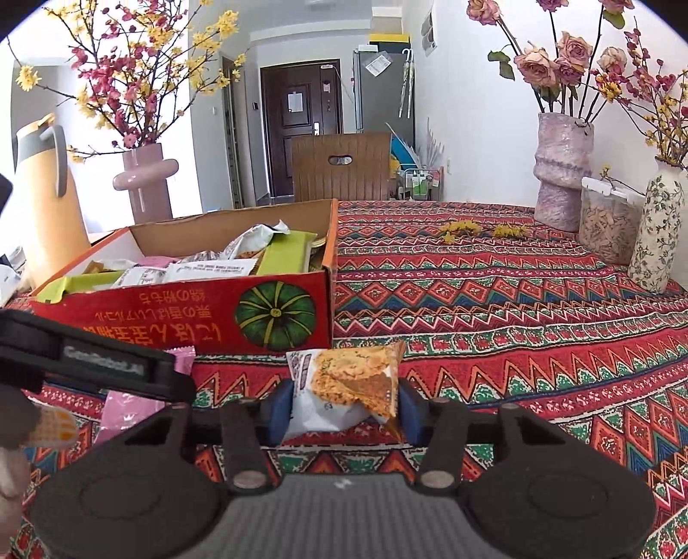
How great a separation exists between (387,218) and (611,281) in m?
0.398

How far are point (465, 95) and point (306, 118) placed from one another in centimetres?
348.3

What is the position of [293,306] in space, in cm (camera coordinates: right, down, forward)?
(-3.5, -0.3, 21.6)

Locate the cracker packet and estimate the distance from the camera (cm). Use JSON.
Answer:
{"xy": [344, 387], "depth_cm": 12.9}

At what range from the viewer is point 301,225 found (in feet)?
1.344

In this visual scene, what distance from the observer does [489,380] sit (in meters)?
0.206

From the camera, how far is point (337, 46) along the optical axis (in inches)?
128.36

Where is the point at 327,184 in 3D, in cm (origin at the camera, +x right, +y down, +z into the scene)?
(-6.7, -49.3, 118.7)

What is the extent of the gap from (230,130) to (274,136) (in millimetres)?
1190

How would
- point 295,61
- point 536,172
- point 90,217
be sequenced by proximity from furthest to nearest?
point 295,61 > point 90,217 > point 536,172

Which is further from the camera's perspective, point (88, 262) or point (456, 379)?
point (88, 262)

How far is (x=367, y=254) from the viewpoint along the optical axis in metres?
0.414

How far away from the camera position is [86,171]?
2.233 metres

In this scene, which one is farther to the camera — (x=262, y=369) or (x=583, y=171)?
(x=583, y=171)

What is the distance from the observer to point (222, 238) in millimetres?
418

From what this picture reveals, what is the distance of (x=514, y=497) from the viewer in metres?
0.045

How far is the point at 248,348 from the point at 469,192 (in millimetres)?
1534

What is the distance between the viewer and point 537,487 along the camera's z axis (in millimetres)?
47
